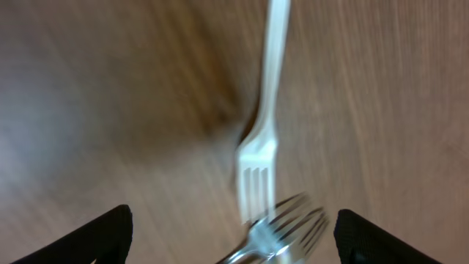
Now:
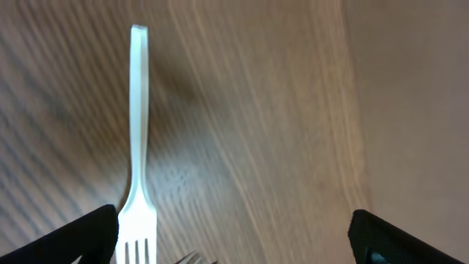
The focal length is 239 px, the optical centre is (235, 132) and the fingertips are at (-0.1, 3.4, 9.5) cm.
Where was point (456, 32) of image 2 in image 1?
out of view
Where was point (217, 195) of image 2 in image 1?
[335, 139]
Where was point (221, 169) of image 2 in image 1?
[345, 112]
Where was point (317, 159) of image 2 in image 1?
[452, 117]
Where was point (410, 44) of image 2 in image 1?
out of view
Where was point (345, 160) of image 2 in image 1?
out of view
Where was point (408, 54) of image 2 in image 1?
out of view
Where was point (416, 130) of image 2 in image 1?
out of view
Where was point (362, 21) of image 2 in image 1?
out of view
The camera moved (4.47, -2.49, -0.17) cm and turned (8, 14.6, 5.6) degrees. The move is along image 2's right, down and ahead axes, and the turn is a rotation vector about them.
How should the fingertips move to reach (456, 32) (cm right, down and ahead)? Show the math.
In image 1: out of view, so can't triangulate
Estimated depth ≈ 17.0 cm
Right of the camera ≈ 16.0 cm
Down from the camera ≈ -7.2 cm
Offset = (right, down, depth) - fingertips = (16.0, -7.2, 17.0) - (-0.1, 3.4, 9.5) = (16.1, -10.6, 7.5) cm
Between the fingers? no
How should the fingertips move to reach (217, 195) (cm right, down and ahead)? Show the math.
In image 1: (335, 139)
Lens distortion: small
With the camera's turn undone = (335, 139) rotated by (-8, -14.6, -5.6) degrees = (271, 165)
Disparity in x = 271 - 217 = 54 px
Pixels from centre = 271 - 235 = 36 px
Depth = (focal length * move right - pixels from centre * move ahead) / disparity = (239 * 4.47 - 36 * (-0.17)) / 54 = (1068.33 - (-6.12)) / 54 = 1074.45 / 54 = 19.9 cm
Right of the camera = (x - centre x) * depth / focal length = (217 - 235) * 19.9 / 239 = -1.5 cm
Down from the camera = (y - centre y) * depth / focal length = (195 - 132) * 19.9 / 239 = 5.2 cm
Offset = (right, down, depth) - fingertips = (-1.5, 5.2, 19.9) - (-0.1, 3.4, 9.5) = (-1.4, 1.8, 10.4) cm
Between the fingers? no
